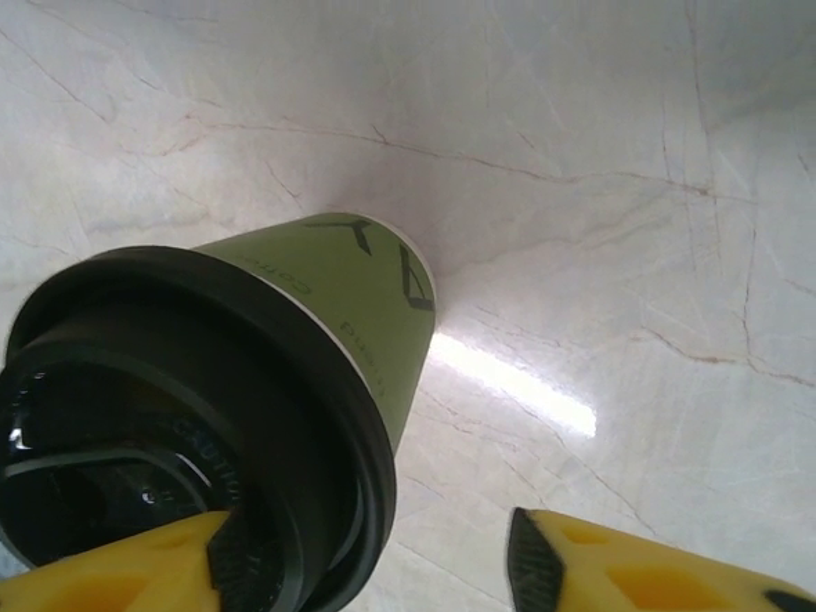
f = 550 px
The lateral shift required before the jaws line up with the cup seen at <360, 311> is 0.3 cm left.
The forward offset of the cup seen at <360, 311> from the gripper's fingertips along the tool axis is 4.1 cm.
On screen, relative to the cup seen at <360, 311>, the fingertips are lower.
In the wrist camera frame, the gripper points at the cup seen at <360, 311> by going up.
